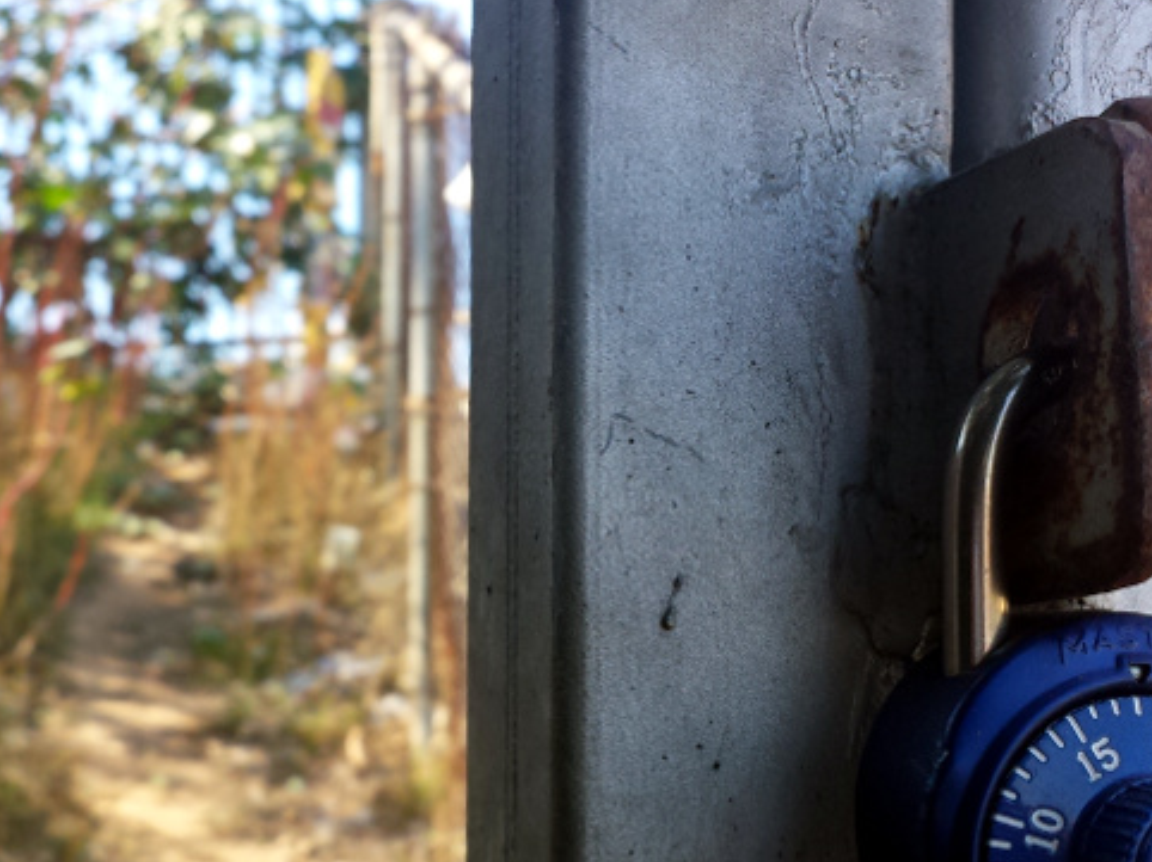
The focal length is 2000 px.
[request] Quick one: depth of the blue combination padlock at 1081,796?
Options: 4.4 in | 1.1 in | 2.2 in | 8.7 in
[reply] 8.7 in
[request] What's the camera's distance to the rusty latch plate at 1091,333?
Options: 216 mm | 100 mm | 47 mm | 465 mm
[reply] 216 mm
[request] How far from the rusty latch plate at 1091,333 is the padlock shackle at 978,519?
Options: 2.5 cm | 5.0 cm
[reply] 2.5 cm
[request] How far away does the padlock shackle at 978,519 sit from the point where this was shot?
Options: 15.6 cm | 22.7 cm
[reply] 22.7 cm
